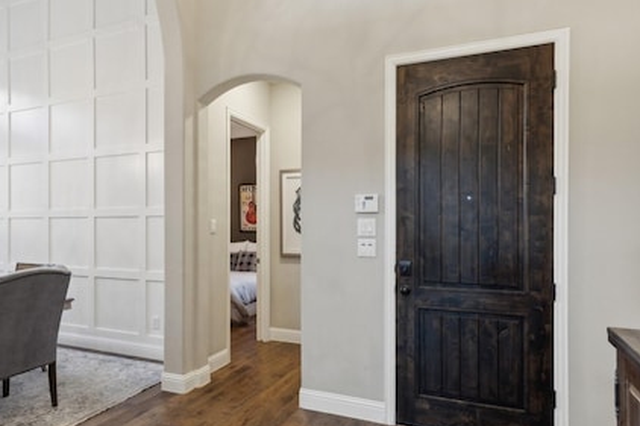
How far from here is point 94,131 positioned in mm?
4525

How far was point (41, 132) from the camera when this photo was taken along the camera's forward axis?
15.7 ft

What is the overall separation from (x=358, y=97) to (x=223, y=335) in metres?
2.42

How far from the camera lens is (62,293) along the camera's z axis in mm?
2968

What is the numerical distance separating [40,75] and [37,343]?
3.27m

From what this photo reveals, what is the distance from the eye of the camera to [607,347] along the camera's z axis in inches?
105

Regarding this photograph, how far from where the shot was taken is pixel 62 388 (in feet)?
11.1

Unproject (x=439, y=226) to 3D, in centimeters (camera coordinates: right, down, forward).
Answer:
(71, 9, 295)

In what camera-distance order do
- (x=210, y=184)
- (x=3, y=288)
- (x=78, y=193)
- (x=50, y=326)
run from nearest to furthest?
(x=3, y=288), (x=50, y=326), (x=210, y=184), (x=78, y=193)

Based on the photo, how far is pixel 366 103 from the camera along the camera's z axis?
3.13 metres

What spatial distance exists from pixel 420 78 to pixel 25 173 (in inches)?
171

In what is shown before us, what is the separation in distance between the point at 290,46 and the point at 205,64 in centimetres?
71

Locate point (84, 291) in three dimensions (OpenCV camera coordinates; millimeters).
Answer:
(-2438, 815, 4541)

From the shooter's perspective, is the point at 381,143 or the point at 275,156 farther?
the point at 275,156

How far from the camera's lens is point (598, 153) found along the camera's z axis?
269 cm

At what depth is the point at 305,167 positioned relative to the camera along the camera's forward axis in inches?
130

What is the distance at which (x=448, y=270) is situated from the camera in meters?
2.93

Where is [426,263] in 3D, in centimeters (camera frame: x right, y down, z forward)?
(65, 31, 298)

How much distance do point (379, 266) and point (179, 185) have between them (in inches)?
64.2

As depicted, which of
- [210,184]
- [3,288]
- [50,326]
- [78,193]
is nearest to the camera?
[3,288]

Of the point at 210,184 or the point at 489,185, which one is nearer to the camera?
the point at 489,185

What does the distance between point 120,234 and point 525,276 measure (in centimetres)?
353

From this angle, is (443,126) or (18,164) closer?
(443,126)
